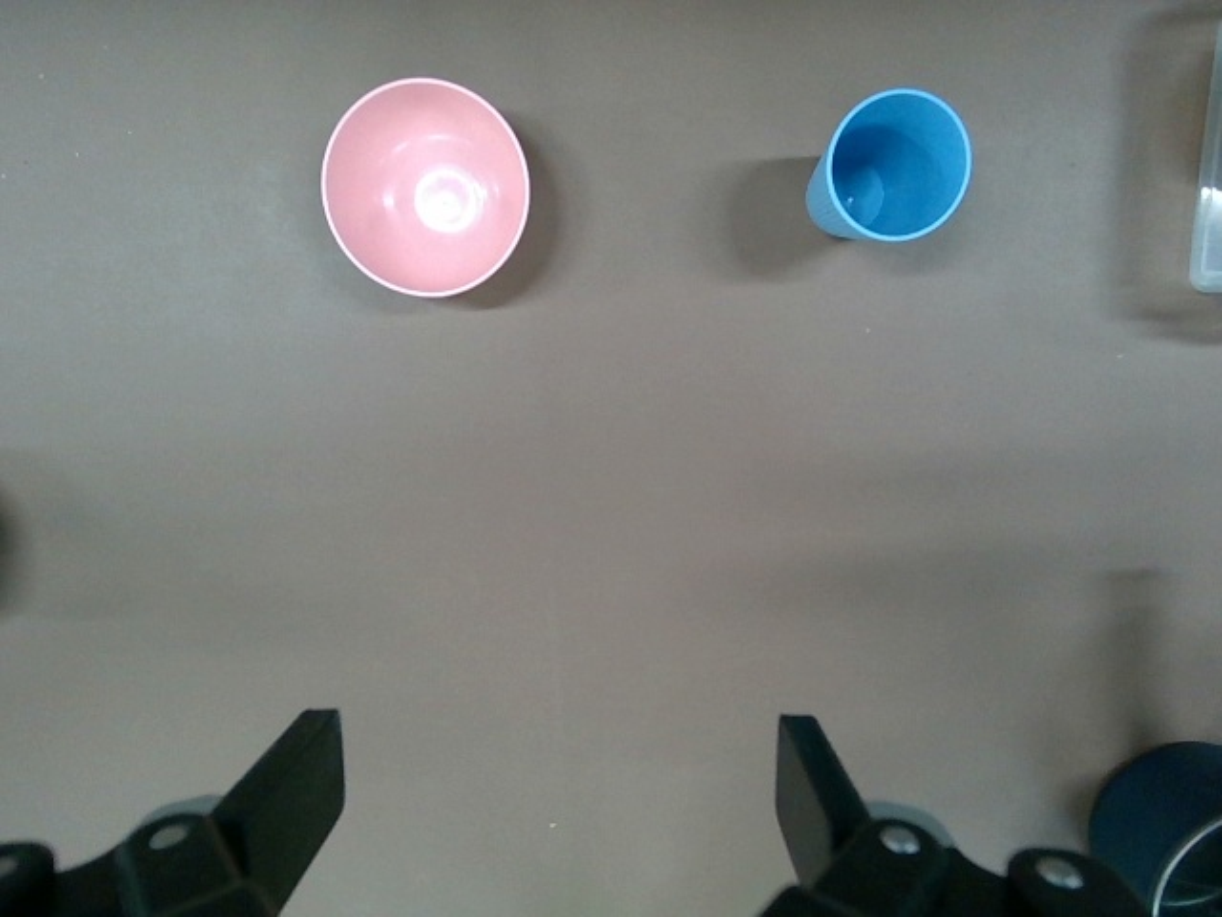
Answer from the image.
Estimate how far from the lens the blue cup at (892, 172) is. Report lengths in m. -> 0.504 meters from the camera.
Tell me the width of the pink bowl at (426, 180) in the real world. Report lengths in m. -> Around 0.135 meters, I'd say.
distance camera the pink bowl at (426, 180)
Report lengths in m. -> 0.514 meters, roughly.
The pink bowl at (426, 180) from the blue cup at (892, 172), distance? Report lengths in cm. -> Just about 32.2 centimeters.
